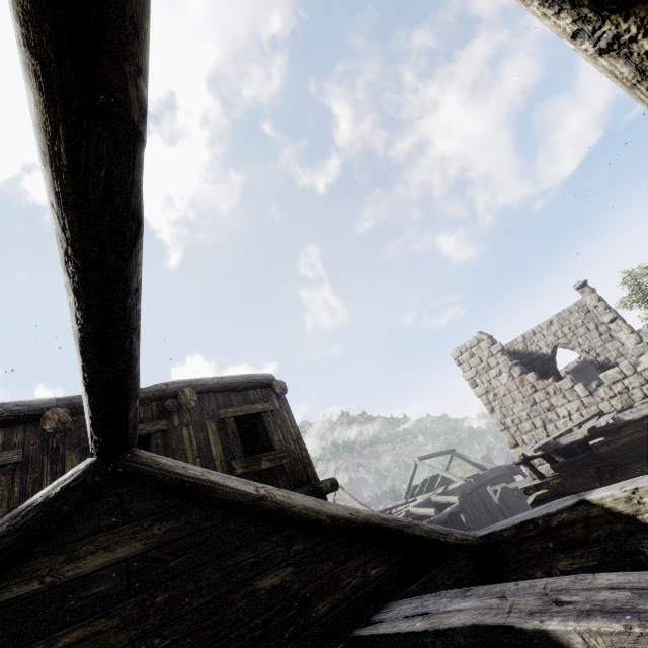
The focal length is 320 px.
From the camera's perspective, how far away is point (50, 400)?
5.68 m

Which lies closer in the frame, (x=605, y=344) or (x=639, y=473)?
(x=639, y=473)

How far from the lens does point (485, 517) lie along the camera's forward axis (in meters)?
24.8

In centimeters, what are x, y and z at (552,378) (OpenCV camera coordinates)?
(918, 218, 1302)

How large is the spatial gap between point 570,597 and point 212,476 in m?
3.26

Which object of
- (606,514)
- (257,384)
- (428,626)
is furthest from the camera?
(257,384)

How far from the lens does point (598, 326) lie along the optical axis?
1636 centimetres

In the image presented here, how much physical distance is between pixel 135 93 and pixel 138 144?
252mm

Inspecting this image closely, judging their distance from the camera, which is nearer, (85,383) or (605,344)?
(85,383)

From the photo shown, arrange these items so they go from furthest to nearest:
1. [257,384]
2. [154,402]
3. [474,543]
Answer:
1. [257,384]
2. [154,402]
3. [474,543]

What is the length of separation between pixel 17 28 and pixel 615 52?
208cm

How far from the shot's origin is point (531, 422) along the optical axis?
1345cm

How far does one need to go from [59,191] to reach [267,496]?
3.51 metres

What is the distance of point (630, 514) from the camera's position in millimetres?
3373

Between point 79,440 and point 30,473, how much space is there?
28.0 inches

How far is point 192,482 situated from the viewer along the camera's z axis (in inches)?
140

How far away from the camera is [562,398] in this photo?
41.8 ft

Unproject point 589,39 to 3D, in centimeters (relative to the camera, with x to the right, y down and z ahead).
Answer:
(85, -91, 103)

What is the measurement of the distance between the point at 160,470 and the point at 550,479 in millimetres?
13723

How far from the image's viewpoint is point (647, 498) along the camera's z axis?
327 centimetres

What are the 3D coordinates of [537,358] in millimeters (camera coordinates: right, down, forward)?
(11974, 1963, 18203)

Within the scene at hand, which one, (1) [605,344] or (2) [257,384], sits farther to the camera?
(1) [605,344]

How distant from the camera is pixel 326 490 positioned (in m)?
6.81
